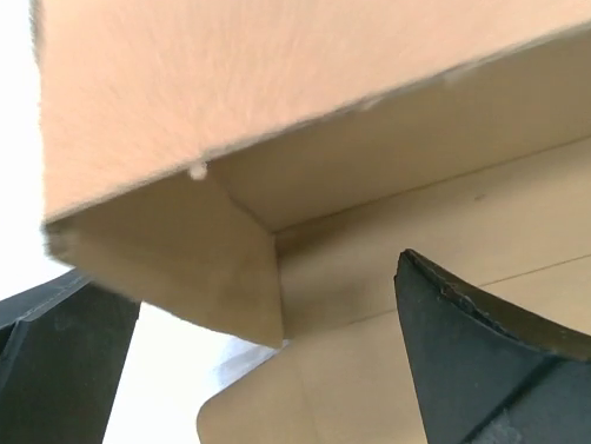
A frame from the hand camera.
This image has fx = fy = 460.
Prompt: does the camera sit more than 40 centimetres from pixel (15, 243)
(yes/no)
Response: No

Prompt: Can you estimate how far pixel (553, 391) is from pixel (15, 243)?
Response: 26.6 centimetres

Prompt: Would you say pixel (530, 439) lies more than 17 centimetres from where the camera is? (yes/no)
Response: No

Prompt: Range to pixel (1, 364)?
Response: 7.6 centimetres

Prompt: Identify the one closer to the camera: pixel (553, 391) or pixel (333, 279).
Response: Pixel (553, 391)

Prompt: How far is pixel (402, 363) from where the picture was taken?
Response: 23.4 centimetres

